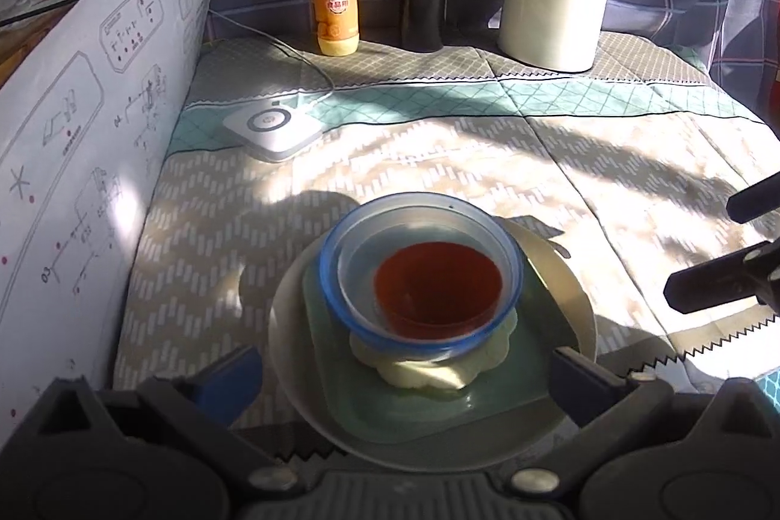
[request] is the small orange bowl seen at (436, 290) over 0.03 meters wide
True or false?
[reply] true
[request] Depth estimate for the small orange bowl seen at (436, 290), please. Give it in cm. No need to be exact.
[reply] 24
